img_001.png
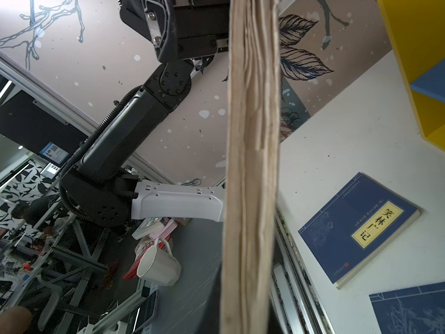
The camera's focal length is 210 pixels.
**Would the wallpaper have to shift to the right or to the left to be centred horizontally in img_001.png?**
right

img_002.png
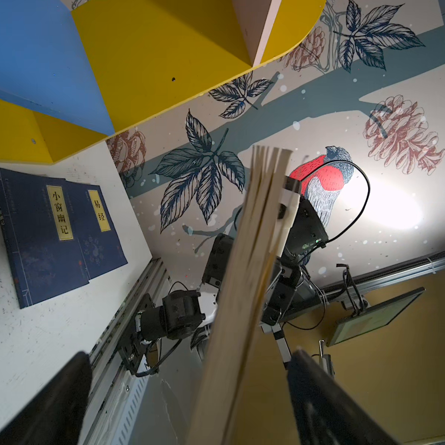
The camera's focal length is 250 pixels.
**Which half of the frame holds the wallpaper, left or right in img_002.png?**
right

